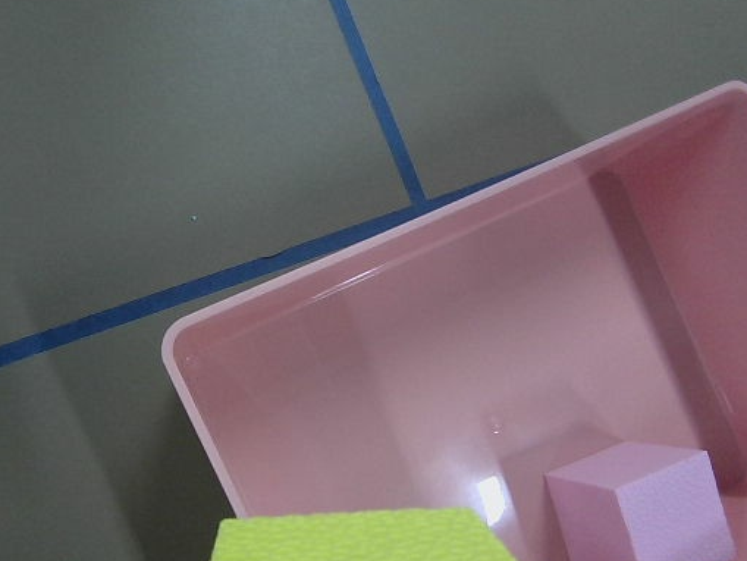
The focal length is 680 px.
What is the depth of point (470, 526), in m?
0.109
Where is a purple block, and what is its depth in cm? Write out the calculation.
Pixel: (640, 510)
Opposite edges: (565, 542), (718, 497)
Span in the image = sqrt((718 - 565)^2 + (542 - 497)^2) = 159 px
Physical span: about 8.6 cm
Distance = focal length * physical span / span in the image = 680 * 8.6 / 159 = 36.8 cm
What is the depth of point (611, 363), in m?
0.423
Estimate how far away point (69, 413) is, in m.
0.352
